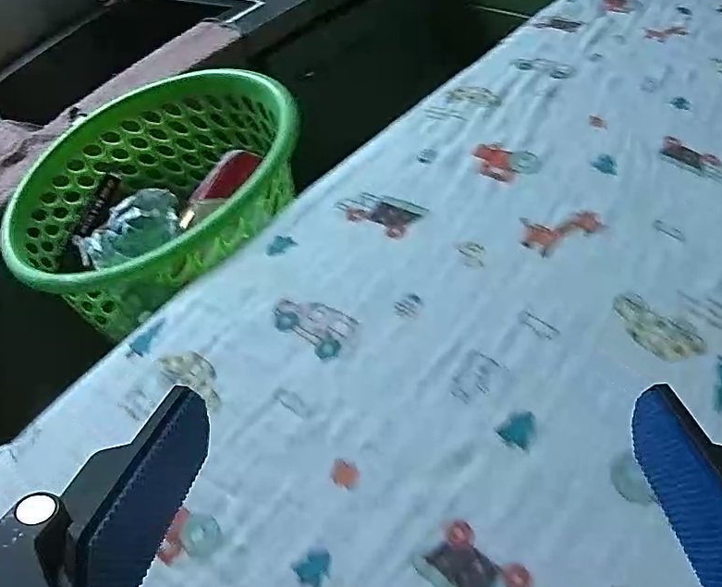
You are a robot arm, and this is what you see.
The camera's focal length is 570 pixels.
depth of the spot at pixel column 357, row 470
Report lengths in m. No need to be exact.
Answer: Looks like 0.25 m.
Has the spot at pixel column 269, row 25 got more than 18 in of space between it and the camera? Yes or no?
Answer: Yes.
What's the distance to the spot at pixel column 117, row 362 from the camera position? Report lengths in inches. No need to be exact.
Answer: 12 in, roughly.
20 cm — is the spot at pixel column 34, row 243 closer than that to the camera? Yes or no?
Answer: No.
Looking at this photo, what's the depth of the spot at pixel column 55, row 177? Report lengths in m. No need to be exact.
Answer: The camera is 0.48 m from the spot at pixel column 55, row 177.
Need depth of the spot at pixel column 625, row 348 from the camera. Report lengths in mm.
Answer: Depth: 252 mm.
